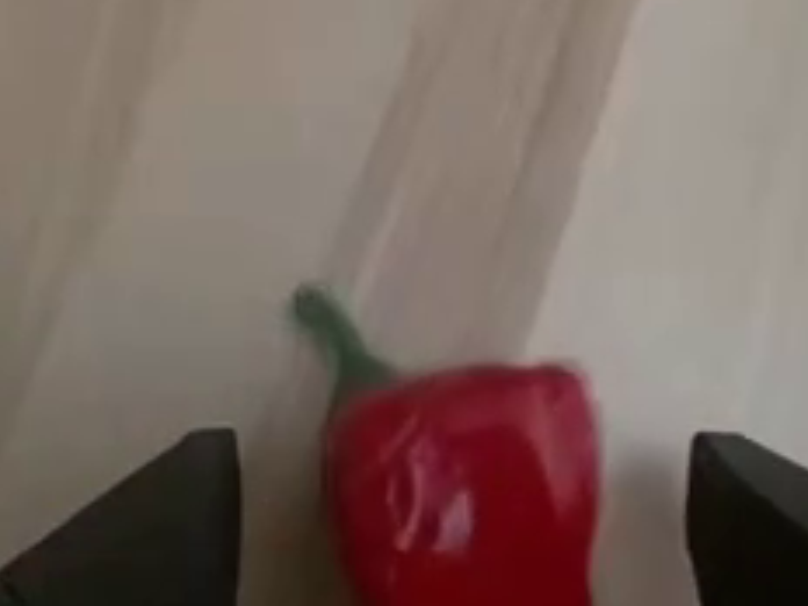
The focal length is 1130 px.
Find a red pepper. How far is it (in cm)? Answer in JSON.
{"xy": [461, 447], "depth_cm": 9.7}
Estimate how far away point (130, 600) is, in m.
0.07
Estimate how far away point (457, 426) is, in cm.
9.8
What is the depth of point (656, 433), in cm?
11.6
